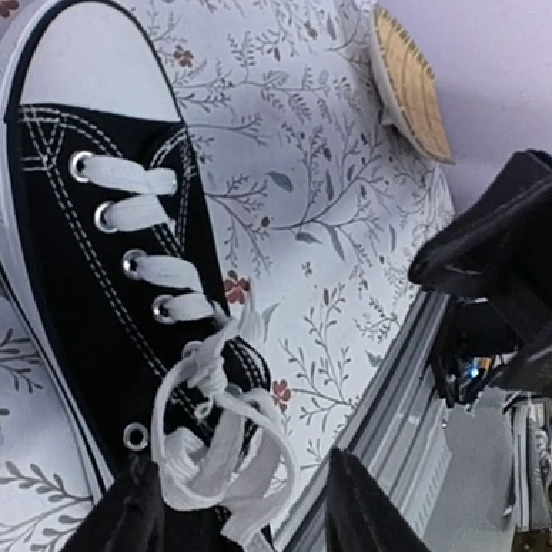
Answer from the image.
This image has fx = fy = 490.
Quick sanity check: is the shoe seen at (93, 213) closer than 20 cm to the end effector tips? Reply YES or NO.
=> YES
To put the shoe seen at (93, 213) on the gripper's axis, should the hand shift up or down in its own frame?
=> up
